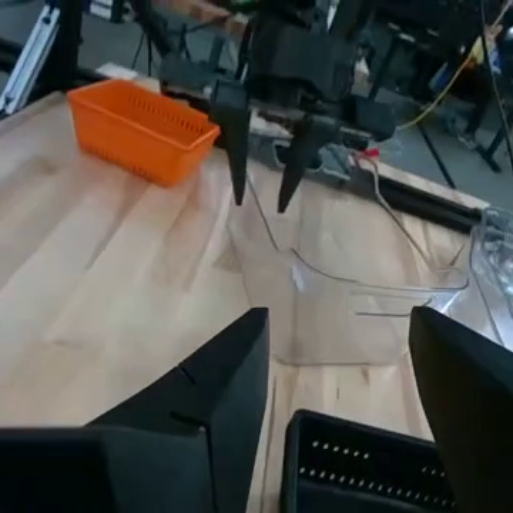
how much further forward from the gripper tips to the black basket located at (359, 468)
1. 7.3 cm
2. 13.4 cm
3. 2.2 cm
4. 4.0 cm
2

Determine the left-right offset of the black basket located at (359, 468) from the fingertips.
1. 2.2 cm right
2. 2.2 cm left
1

